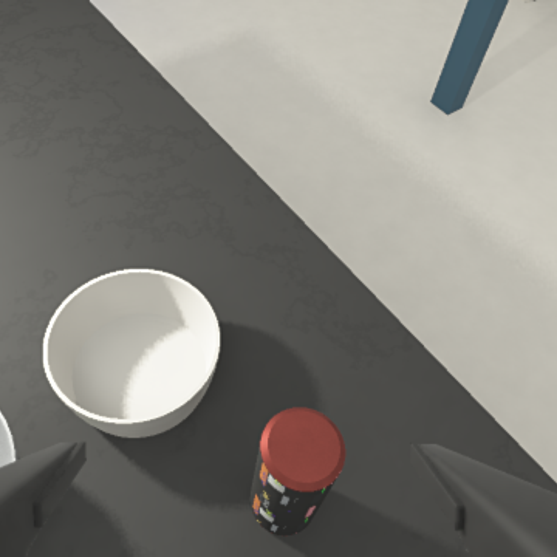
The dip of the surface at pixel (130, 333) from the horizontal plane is 0 deg.
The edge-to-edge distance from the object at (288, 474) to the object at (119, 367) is 7 centimetres.
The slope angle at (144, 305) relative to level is 75 deg.
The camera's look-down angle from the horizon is 54 deg.
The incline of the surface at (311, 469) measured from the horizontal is 0 deg.
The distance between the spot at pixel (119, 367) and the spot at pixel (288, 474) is 23 centimetres.
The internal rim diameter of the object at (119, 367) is 14 centimetres.
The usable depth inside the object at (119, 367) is 6 centimetres.
